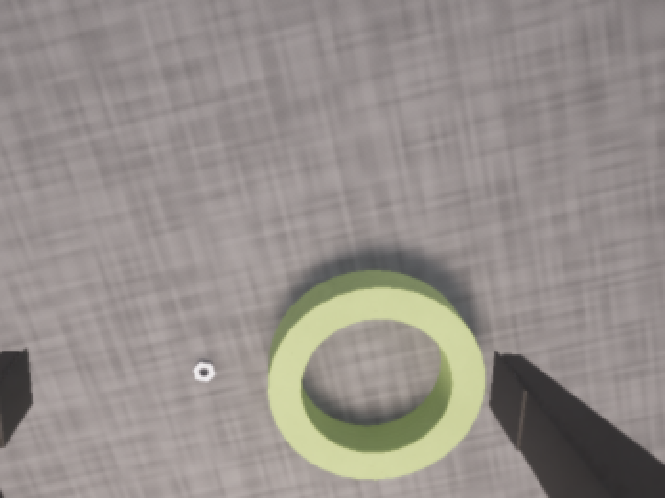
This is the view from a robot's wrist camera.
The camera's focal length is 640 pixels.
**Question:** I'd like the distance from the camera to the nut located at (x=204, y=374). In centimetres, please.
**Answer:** Approx. 34.2cm.

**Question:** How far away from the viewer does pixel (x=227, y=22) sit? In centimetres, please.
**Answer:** Approx. 28.7cm.

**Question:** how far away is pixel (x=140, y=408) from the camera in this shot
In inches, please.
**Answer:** Approx. 13.7in.

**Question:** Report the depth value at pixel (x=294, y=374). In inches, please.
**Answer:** Approx. 12.7in.

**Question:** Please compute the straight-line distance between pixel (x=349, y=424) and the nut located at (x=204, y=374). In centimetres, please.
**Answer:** Approx. 8.5cm.

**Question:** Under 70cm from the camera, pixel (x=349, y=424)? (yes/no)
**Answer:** Yes.

